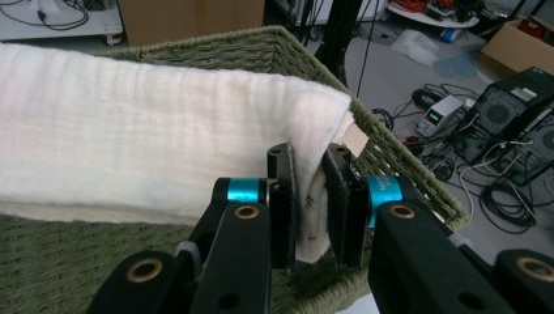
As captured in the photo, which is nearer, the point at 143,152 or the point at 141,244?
the point at 143,152

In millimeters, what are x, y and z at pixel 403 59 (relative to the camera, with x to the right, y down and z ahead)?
(879, -674, 1967)

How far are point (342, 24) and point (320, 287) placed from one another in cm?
109.6

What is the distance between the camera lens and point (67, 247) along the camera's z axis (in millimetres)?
236

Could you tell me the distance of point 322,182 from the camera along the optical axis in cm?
9.6

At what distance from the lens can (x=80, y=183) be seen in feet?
0.424

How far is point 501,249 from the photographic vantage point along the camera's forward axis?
1.086m

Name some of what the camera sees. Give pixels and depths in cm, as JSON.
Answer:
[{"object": "towel", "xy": [162, 138], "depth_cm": 13.9}]

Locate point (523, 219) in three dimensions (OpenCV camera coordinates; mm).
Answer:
(1032, 262, 1180)

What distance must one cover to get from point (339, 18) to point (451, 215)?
3.600 feet

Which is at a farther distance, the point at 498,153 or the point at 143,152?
the point at 498,153

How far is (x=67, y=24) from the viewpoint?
1497 millimetres

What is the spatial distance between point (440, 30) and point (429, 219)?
2782 millimetres

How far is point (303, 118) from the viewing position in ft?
0.371

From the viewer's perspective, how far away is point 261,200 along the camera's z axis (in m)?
0.079

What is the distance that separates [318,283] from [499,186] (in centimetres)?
142.0

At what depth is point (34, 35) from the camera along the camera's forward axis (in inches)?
55.45

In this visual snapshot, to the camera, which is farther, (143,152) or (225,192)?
(143,152)
